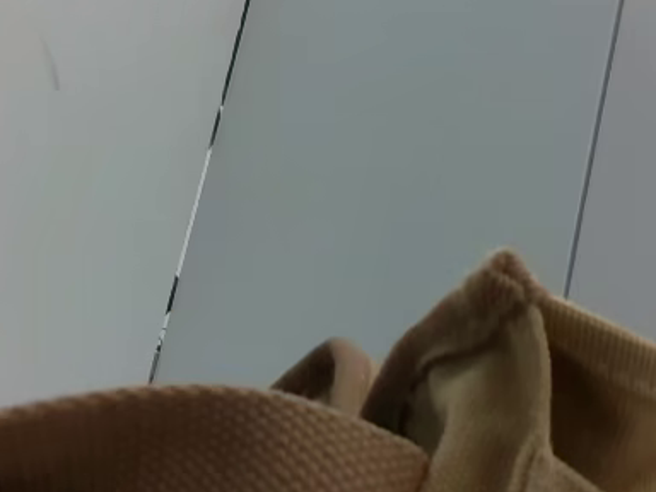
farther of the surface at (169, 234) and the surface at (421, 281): The surface at (169, 234).
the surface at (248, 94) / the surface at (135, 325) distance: 8.6 inches.
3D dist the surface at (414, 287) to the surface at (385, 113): 5.7 inches.
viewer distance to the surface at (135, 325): 34.3 inches.
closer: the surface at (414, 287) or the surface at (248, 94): The surface at (414, 287).
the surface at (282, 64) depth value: 34.5 inches.
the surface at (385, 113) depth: 30.8 inches.
